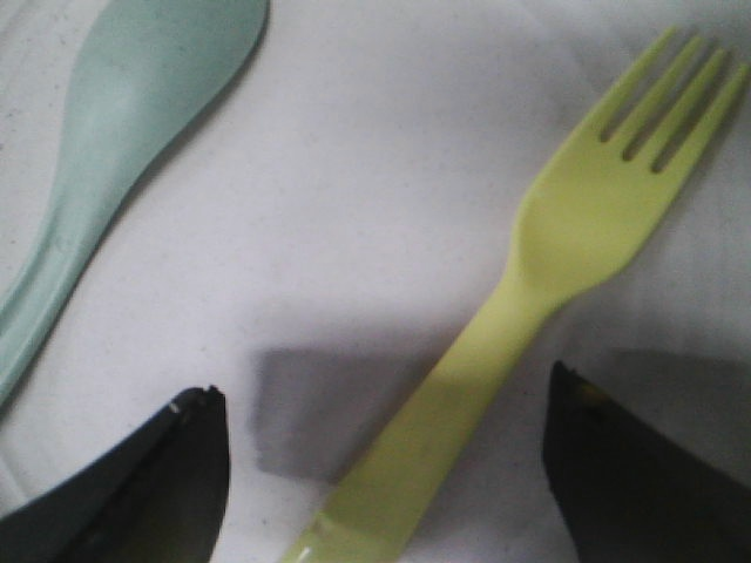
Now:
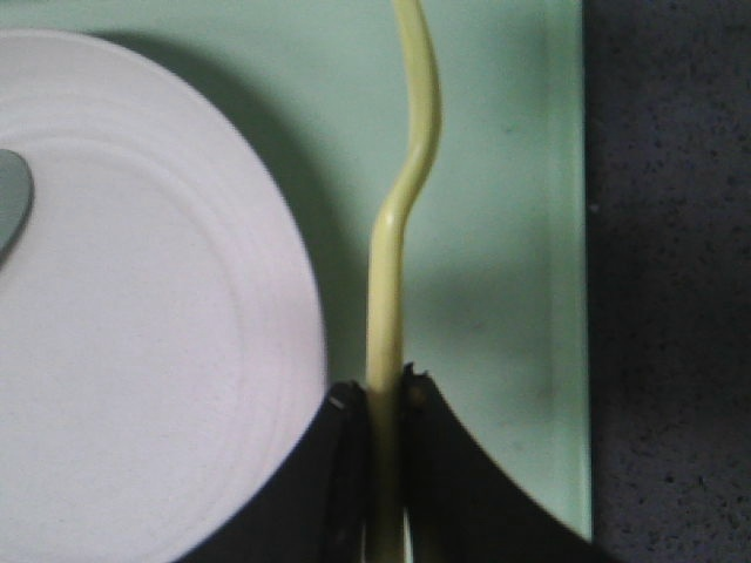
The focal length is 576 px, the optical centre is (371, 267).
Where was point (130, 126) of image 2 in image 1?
out of view
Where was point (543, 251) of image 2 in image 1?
out of view
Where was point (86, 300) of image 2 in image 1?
[344, 186]
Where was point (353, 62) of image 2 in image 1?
out of view
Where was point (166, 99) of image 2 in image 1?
out of view
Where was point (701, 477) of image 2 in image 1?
out of view
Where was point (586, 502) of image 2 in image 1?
out of view
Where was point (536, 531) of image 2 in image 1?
on the gripper
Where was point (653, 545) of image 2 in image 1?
out of view
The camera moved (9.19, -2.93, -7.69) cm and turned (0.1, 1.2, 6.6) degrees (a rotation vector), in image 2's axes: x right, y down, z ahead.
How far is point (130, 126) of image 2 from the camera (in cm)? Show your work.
In image 1: out of view, so can't triangulate
Depth by eye ≈ 19.8 cm
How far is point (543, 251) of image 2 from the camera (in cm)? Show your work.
In image 1: out of view, so can't triangulate
Depth by eye ≈ 18.2 cm
